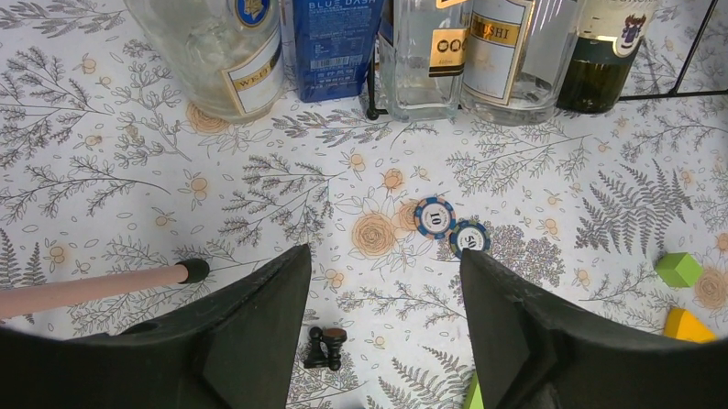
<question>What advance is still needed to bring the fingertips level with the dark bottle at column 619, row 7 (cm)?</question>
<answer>approx. 24 centimetres</answer>
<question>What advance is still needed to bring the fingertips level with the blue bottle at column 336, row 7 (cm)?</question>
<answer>approx. 17 centimetres</answer>
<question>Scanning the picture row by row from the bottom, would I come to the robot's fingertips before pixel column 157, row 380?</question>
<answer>no</answer>
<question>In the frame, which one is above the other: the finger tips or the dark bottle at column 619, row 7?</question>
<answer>the dark bottle at column 619, row 7</answer>
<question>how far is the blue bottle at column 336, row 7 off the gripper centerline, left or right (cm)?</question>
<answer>left 3 centimetres</answer>
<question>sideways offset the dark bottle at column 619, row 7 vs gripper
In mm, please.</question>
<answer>right 185 millimetres</answer>
